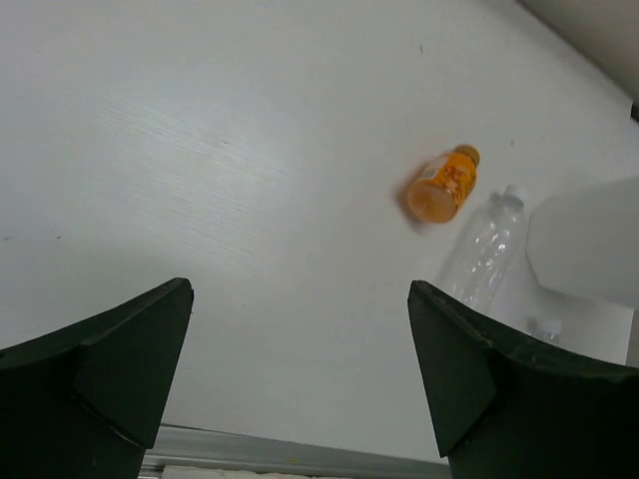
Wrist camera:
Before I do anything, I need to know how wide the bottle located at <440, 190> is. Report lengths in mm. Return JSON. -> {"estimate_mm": 61}
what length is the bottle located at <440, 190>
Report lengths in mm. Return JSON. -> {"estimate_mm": 116}
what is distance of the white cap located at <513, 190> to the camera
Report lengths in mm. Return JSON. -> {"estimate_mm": 546}
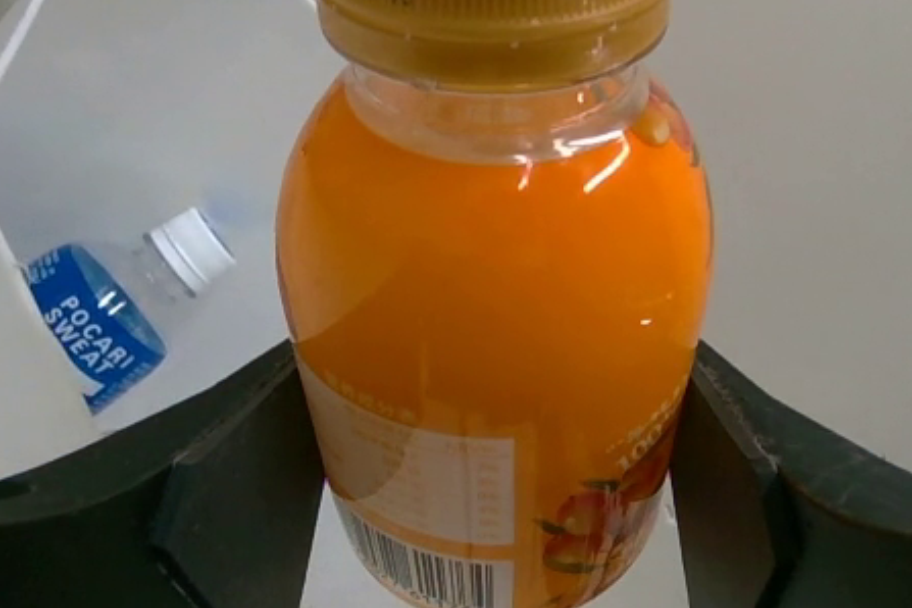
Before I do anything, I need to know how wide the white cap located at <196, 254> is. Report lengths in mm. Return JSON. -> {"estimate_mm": 23}
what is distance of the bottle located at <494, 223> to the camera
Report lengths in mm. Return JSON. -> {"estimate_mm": 83}
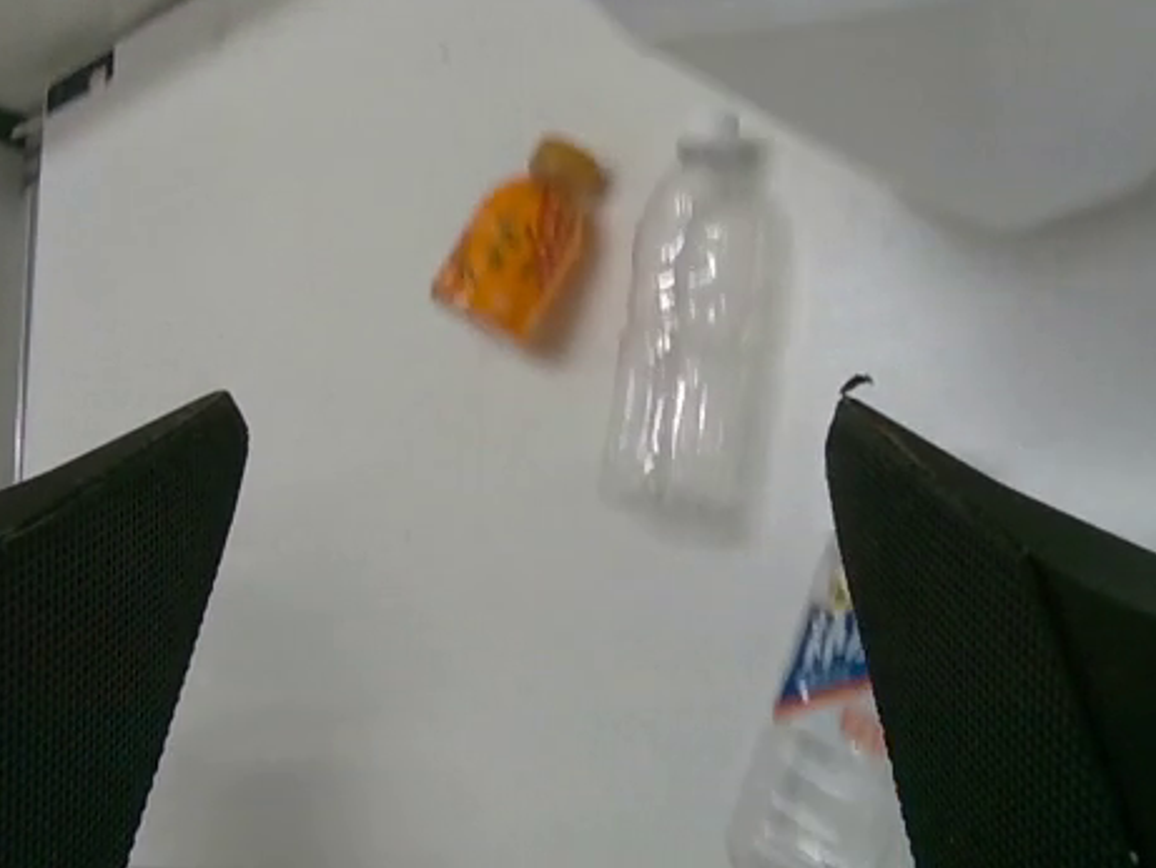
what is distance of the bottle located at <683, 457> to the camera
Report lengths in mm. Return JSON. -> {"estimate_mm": 523}
